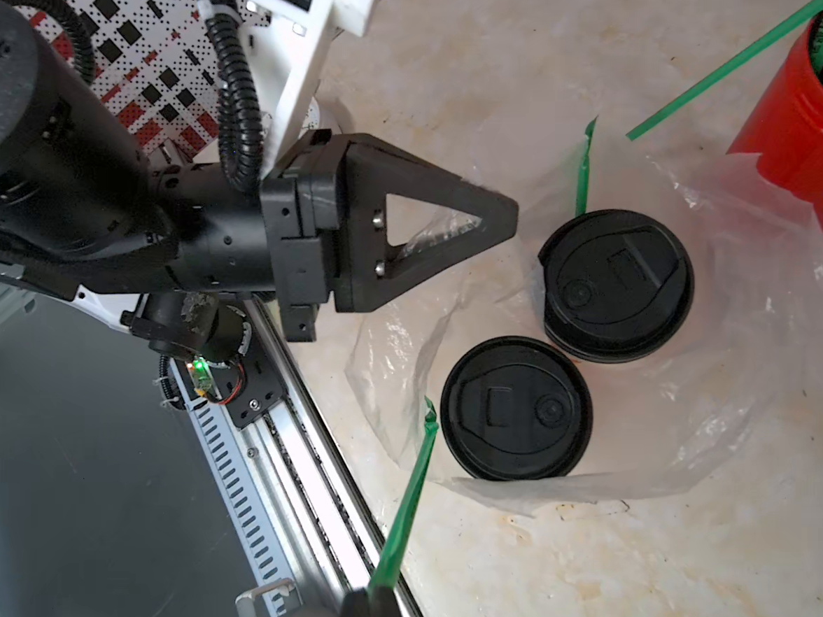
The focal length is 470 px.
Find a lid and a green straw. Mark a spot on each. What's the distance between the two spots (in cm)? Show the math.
Lid: at (514, 392), depth ≈ 28.2 cm
Green straw: at (817, 4), depth ≈ 29.6 cm
Difference across the image ≈ 30.1 cm
Depth difference = 29.6 - 28.2 = 1.4 cm
Distance = √(difference across the image² + depth difference²) = √(30.1² + 1.4²) = 30.1 cm
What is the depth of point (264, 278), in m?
0.217
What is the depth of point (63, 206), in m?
0.162
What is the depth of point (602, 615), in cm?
39.2
